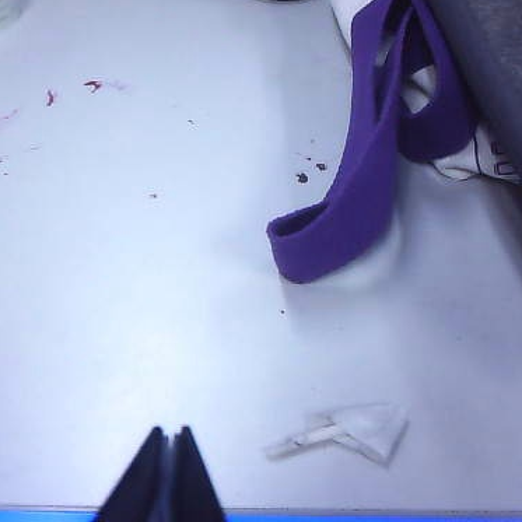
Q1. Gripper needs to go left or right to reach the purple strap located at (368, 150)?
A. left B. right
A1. B. right

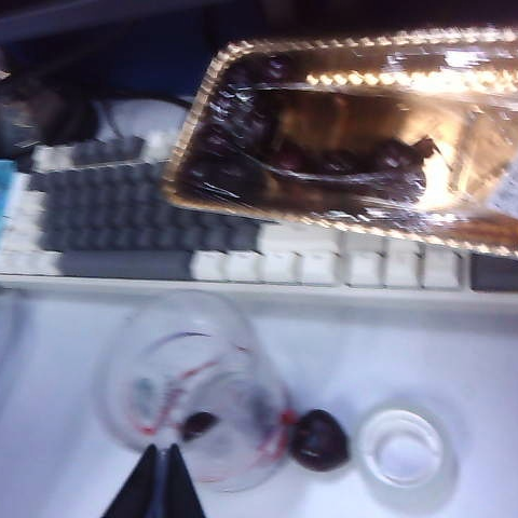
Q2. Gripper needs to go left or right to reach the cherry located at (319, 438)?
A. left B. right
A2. B. right

